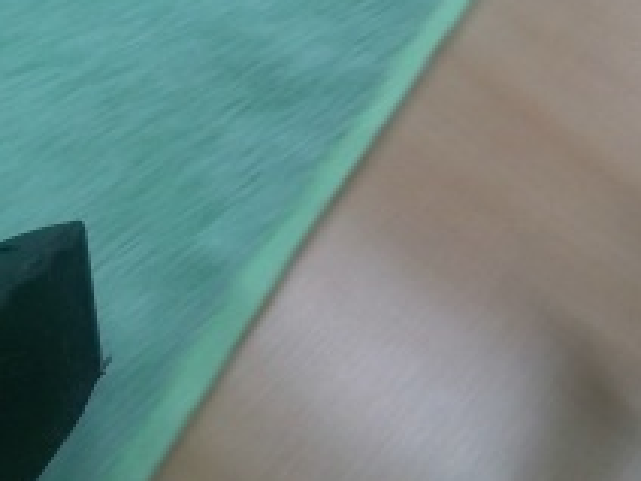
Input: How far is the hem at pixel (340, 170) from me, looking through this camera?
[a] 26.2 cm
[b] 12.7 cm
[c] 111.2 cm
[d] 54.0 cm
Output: b
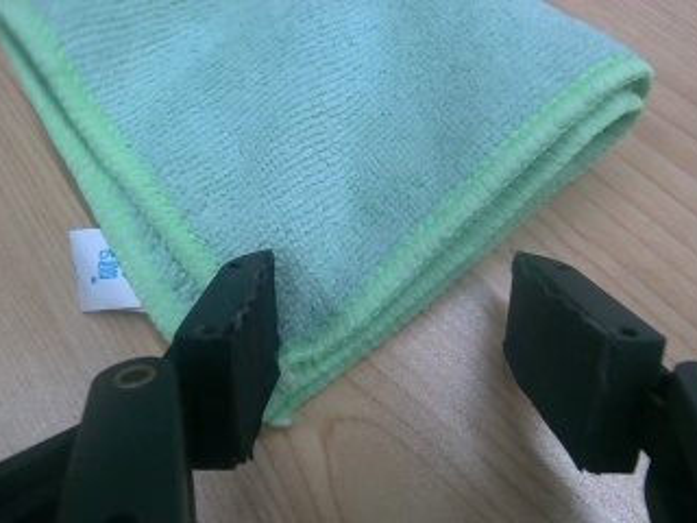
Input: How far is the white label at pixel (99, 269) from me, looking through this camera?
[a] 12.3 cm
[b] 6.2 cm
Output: a
